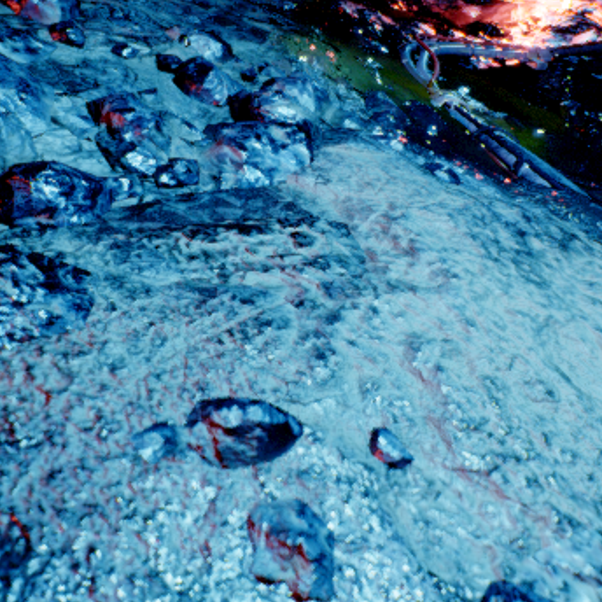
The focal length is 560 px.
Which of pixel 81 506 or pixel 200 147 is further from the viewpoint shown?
pixel 200 147

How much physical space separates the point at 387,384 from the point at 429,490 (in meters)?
0.18

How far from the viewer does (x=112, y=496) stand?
2.09 feet

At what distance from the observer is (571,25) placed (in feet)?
16.7

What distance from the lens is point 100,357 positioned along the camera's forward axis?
0.78 m

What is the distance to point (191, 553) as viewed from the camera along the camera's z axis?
620mm

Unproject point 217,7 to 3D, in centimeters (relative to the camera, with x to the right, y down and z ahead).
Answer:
(-46, -163, 285)

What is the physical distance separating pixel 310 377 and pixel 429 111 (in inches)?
88.5

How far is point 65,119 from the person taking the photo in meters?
1.31

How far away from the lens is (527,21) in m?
5.55

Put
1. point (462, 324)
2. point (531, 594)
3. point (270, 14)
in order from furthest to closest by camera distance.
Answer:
1. point (270, 14)
2. point (462, 324)
3. point (531, 594)

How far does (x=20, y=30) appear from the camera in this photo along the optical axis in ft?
5.01

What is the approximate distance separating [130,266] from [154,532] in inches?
19.3

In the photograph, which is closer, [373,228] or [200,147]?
[373,228]

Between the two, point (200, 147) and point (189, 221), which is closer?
point (189, 221)

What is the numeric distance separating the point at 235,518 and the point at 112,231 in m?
0.62

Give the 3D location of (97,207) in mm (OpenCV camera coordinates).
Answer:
(-419, -195, 1108)

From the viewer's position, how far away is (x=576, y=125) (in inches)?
161

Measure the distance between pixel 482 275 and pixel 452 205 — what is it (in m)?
0.36

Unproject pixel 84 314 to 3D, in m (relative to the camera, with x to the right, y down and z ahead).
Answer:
(-0.32, 0.01, 0.84)

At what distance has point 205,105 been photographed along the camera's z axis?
1.79 metres

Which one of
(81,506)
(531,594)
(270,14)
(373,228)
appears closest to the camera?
(81,506)

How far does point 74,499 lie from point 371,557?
1.09 feet
